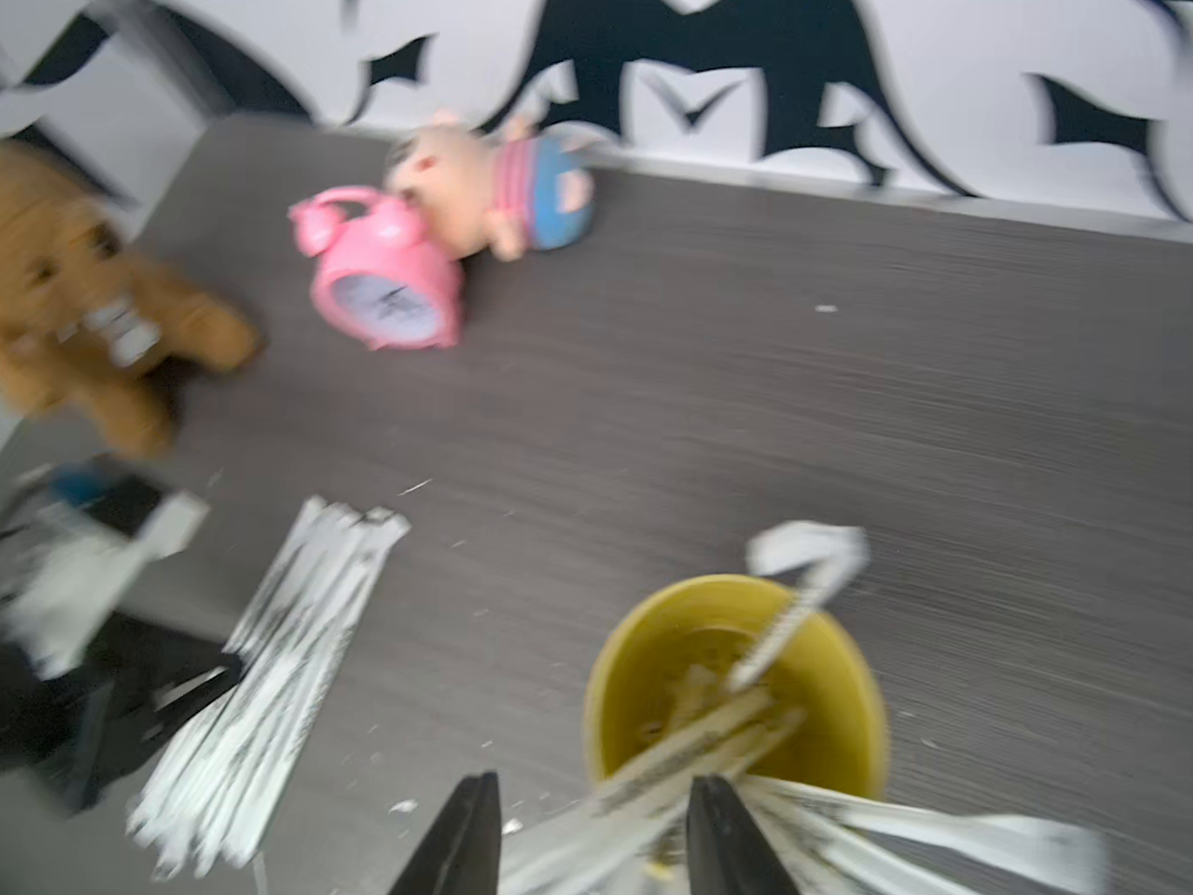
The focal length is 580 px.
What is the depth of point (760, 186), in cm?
52.4
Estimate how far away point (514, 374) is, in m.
0.493
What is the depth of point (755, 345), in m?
0.467
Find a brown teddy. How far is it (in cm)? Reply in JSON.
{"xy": [70, 312], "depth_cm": 41.0}
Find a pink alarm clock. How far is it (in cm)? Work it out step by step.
Pixel: (388, 284)
Opposite edges: (312, 289), (444, 252)
Size in pixels = √((444 - 312)² + (289 - 252)²) = 137 px
Actual size ≈ 10.2 cm
Depth = focal length · actual size / size in pixels = 580 · 10.2 / 137 = 43.2 cm
